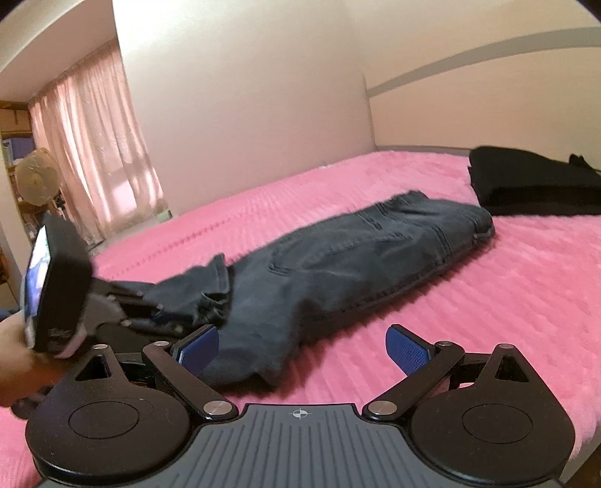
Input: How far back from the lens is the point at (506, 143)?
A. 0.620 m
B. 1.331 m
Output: A
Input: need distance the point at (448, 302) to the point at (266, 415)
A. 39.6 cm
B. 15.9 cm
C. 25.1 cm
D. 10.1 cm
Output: C
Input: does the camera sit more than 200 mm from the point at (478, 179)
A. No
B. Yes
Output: B
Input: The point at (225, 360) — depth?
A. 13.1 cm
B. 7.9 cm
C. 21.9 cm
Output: C
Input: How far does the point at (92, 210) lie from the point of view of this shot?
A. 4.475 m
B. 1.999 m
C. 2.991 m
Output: B
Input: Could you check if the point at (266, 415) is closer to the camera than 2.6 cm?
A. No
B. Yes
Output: A
